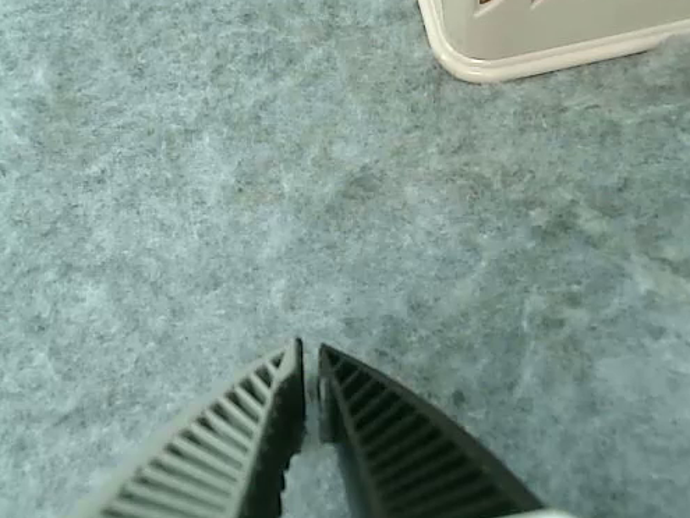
The spot at (353, 226) lies at roughly 17 centimetres from the camera.
Measured from the camera, the spot at (322, 152) is 18 centimetres away.
The spot at (106, 316) has a depth from the camera of 17 centimetres.
